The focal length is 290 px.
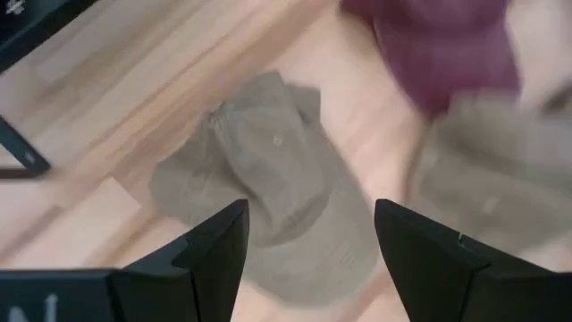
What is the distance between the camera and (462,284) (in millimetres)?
61

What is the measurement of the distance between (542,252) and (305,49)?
14.07 inches

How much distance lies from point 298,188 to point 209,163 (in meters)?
0.09

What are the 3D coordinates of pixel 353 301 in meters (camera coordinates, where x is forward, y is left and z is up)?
(0.298, -0.067, -0.143)

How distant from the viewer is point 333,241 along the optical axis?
253mm

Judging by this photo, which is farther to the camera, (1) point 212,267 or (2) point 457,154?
(2) point 457,154

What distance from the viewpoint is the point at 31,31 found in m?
0.14

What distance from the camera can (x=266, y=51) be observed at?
0.30m

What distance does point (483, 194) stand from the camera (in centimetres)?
27.3

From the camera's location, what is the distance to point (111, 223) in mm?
269

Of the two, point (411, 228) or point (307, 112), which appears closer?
point (411, 228)

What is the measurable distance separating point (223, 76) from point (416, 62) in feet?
0.64

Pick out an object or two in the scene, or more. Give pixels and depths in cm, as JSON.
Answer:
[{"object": "khaki hat", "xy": [269, 180], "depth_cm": 23.8}]

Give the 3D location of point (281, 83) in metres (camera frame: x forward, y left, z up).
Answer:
(0.253, 0.006, 0.070)

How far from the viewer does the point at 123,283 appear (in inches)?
1.48

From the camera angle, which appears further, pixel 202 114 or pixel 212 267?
pixel 202 114

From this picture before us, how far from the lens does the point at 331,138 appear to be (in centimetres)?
30.2

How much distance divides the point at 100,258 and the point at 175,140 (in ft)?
0.42
